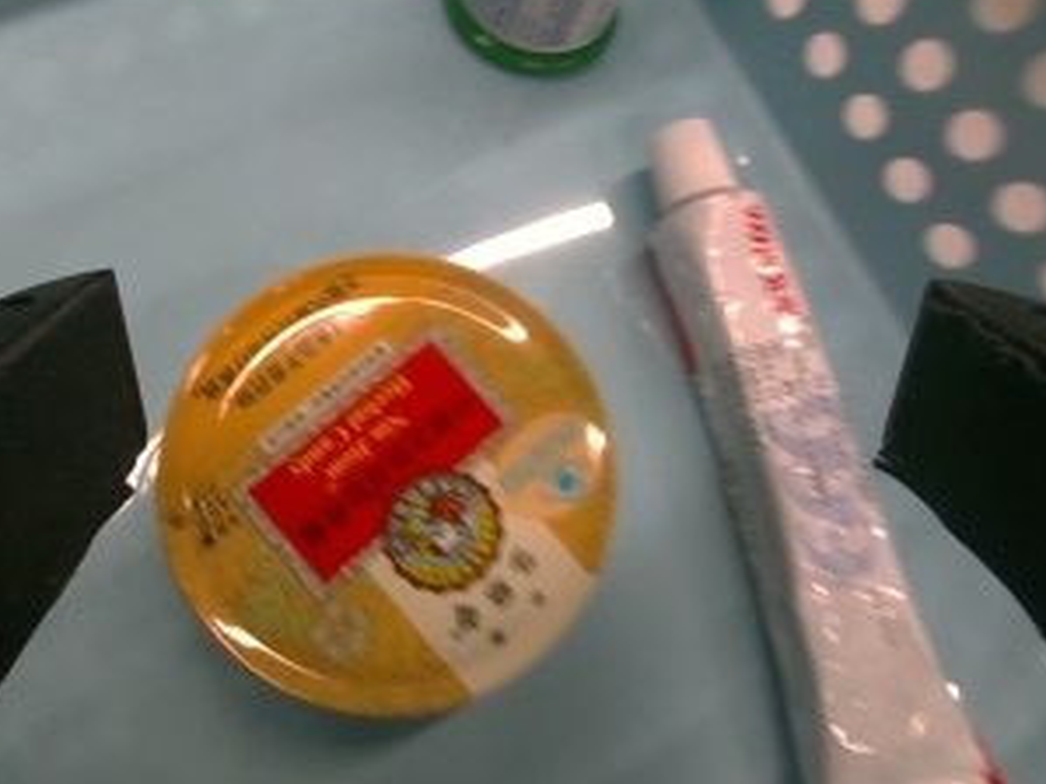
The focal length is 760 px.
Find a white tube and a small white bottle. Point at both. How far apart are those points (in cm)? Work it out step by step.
White tube: pixel (788, 460), depth: about 13.0 cm
Small white bottle: pixel (536, 1), depth: about 14.3 cm
Difference in the image plane: about 9.5 cm
Depth difference = 14.3 - 13.0 = 1.3 cm
Distance = sqrt(difference in the image plane^2 + depth difference^2) = sqrt(9.5^2 + 1.3^2) = 9.6 cm
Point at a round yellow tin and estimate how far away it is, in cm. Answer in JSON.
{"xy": [390, 481], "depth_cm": 11.5}
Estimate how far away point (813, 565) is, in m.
0.128
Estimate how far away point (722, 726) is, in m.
0.136
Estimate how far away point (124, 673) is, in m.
0.124
